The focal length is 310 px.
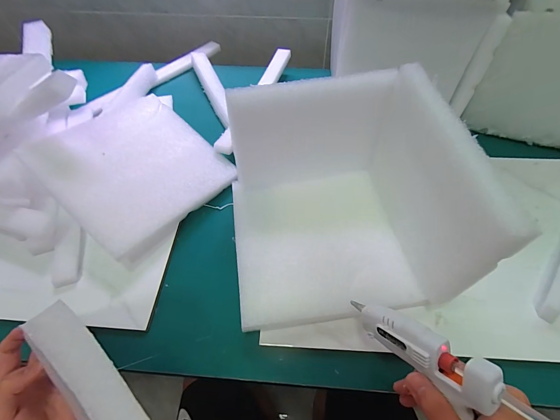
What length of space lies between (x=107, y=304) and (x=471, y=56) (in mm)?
574

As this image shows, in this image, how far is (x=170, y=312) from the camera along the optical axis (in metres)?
0.364

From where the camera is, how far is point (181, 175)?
439mm

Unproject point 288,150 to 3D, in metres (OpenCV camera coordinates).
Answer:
(0.010, -0.075, 0.382)

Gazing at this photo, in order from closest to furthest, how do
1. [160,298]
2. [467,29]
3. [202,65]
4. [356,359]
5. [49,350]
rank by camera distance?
[49,350]
[356,359]
[160,298]
[467,29]
[202,65]

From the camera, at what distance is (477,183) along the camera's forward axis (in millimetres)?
239

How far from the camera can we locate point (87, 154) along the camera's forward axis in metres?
0.403

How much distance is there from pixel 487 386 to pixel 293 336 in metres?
0.188

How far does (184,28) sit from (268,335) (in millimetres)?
758

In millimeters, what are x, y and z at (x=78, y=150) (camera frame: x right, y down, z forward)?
(-265, -79, 401)

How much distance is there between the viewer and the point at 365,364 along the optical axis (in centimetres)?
32.0

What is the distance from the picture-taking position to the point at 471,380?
0.211 metres

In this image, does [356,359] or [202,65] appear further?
[202,65]

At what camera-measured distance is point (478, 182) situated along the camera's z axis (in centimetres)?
23.8

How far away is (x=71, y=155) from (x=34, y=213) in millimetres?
87

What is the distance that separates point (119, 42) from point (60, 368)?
3.033 feet

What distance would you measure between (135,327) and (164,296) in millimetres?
45

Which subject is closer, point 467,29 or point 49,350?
point 49,350

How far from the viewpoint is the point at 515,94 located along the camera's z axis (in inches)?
19.19

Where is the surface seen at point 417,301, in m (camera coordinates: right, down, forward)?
(0.151, 0.100, 0.336)

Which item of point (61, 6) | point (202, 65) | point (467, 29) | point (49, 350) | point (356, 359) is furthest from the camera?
point (61, 6)

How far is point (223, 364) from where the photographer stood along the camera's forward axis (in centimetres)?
34.6

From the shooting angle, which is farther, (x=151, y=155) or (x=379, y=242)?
(x=151, y=155)
